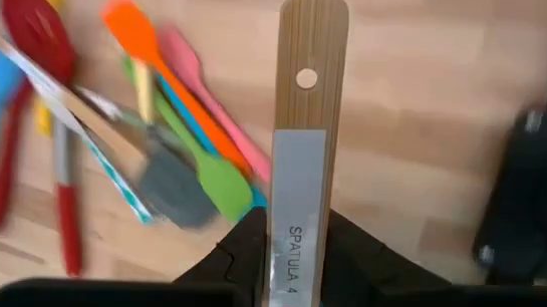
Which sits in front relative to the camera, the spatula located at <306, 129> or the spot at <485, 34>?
It looks like the spatula located at <306, 129> is nearer.
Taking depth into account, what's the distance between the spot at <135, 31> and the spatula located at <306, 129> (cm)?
My estimate is 28.4 cm.
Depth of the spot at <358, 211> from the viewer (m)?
Maybe 0.300 m.
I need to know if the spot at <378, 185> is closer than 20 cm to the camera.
no
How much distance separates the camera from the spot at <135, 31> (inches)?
Roughly 11.8 in.
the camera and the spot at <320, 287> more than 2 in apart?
yes
